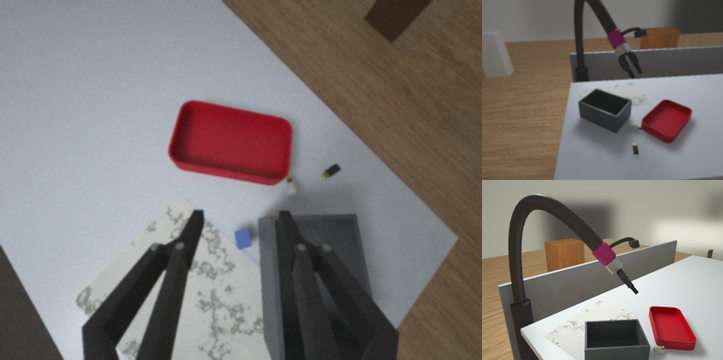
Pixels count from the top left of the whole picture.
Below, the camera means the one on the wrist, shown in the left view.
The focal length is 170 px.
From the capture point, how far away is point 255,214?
1.047 ft

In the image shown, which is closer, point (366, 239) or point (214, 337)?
point (214, 337)

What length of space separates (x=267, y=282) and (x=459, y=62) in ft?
6.18

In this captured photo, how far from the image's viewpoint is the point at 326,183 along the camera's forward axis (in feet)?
1.15

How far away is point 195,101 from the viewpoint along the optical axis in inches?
12.94

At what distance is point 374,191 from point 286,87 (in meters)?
0.30

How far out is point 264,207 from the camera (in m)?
0.33

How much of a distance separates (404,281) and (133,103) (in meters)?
0.62

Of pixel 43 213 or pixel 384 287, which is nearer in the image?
pixel 43 213

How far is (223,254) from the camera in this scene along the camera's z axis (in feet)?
0.97

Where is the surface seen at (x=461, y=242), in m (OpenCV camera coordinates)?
(1.468, 0.416, 1.157)

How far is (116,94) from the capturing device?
1.159ft

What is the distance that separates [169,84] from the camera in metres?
0.37

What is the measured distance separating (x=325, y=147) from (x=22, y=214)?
55.5 cm

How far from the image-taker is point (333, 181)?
35.4 centimetres

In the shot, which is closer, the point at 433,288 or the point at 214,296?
the point at 214,296

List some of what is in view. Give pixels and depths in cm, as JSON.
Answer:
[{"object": "bulb", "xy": [291, 187], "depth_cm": 31.7}, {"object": "block", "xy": [242, 239], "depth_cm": 28.3}, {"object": "plug", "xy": [330, 170], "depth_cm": 34.8}, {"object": "bin", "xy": [317, 234], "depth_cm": 31.7}, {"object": "tray", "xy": [231, 143], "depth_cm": 34.8}]

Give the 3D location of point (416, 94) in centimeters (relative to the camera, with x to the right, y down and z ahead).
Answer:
(140.8, -68.3, 139.6)
